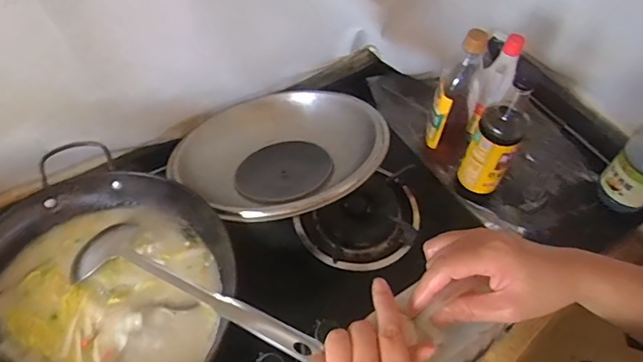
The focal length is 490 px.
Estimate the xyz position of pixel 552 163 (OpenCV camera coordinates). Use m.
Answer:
(0.435, -0.034, 0.915)

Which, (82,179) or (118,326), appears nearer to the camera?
(118,326)

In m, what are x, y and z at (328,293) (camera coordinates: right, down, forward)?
(0.013, 0.201, 0.873)

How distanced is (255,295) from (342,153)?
29.2 cm

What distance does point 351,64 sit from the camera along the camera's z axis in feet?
3.207

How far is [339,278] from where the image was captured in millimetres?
878

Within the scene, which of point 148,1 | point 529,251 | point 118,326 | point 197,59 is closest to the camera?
point 529,251

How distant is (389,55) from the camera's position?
3.021ft

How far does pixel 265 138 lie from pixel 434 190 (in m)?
0.307

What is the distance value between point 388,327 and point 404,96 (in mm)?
693

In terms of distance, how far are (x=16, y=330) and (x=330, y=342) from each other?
18.23 inches

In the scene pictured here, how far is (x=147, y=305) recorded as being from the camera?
620mm

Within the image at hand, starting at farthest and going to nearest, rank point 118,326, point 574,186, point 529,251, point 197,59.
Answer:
point 574,186 > point 197,59 > point 118,326 > point 529,251

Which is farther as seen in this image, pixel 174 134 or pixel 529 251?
pixel 174 134

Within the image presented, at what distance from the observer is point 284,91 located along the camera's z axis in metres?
0.911

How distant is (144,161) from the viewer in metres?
0.830

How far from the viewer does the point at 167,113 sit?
0.828 metres

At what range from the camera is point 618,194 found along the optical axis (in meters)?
0.823

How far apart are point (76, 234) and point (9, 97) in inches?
7.94

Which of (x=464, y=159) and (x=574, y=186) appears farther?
(x=574, y=186)

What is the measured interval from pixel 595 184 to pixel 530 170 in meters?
0.122

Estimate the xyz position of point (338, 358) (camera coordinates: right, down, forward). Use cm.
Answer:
(1.2, 12.0, 33.1)

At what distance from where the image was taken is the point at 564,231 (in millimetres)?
863
